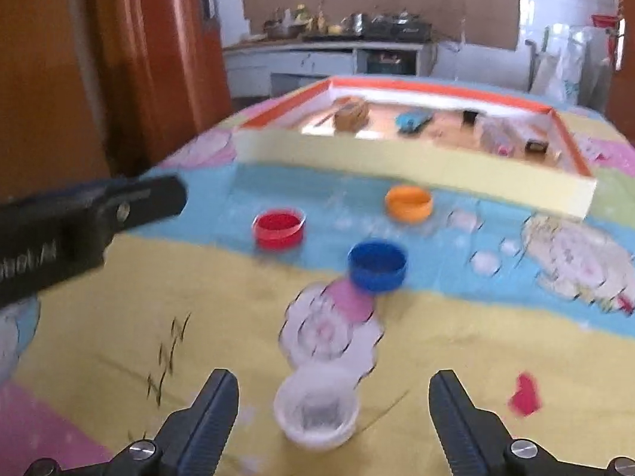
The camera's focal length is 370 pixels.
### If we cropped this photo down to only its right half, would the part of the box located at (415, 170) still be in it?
yes

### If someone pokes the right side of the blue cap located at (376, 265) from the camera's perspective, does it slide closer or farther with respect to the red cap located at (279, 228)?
closer

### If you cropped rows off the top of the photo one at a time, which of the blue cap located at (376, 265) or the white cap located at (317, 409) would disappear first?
the blue cap

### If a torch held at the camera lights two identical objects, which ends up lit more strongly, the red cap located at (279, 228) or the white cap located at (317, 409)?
the white cap

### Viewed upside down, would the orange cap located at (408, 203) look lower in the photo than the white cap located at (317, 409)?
yes

